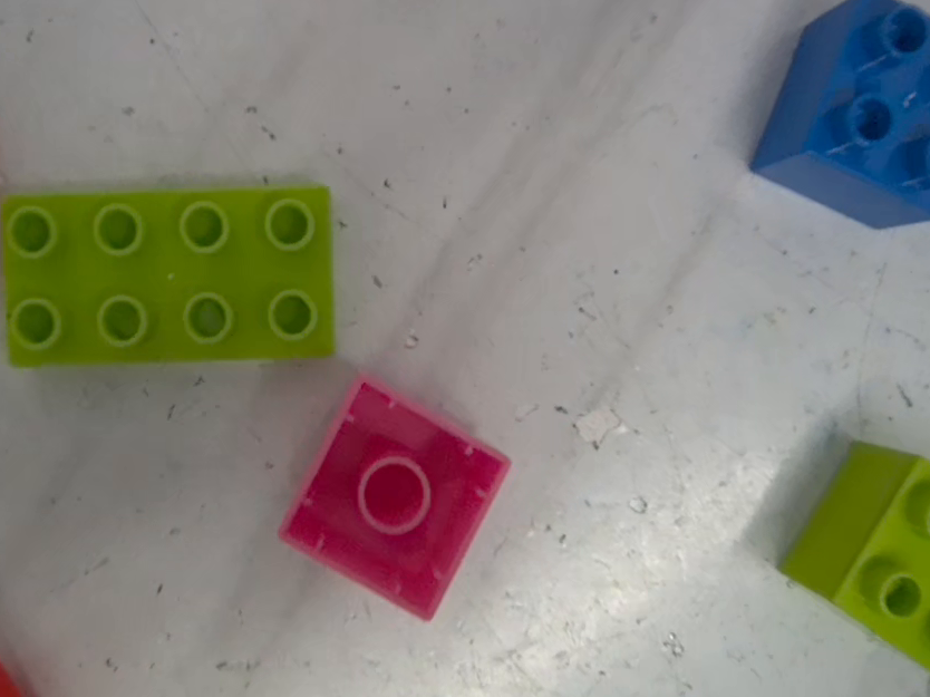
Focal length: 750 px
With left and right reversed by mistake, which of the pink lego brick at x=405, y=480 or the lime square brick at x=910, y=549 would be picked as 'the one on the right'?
the pink lego brick
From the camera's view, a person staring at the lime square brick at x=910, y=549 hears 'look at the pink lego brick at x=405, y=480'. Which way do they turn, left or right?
left
